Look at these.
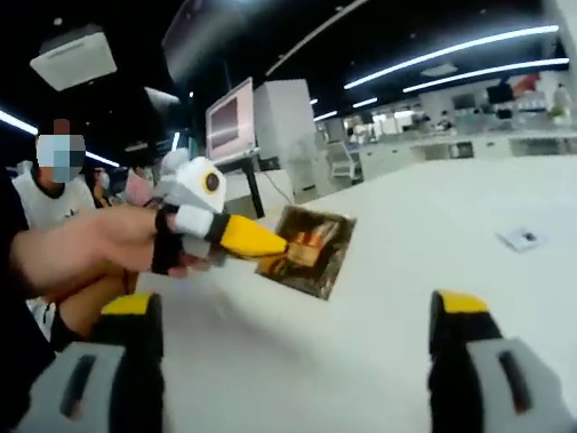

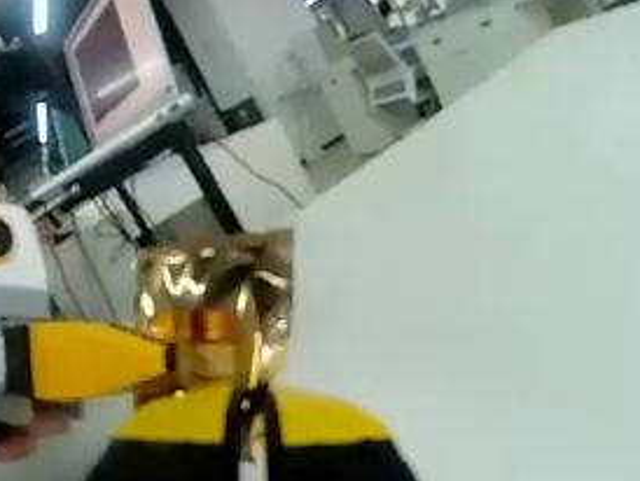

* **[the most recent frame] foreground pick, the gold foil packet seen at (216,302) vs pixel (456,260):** the gold foil packet seen at (216,302)
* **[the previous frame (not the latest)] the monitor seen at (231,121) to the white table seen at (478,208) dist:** 78.2 centimetres
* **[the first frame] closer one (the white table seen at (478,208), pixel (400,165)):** the white table seen at (478,208)
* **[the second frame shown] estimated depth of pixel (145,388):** 14.4 centimetres
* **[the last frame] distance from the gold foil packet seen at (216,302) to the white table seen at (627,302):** 17.6 centimetres
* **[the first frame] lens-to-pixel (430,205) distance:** 42.4 centimetres
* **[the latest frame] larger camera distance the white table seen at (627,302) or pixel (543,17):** pixel (543,17)
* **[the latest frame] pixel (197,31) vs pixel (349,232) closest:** pixel (349,232)
